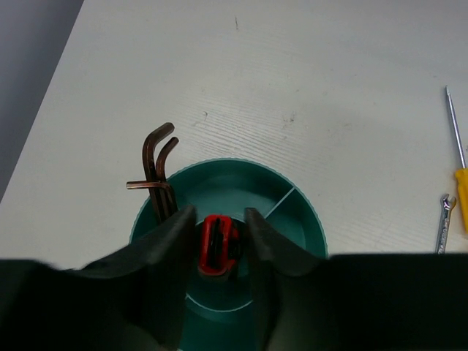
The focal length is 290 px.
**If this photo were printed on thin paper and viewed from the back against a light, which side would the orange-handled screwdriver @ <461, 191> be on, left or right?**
left

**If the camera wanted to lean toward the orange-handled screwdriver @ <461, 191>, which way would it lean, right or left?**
right

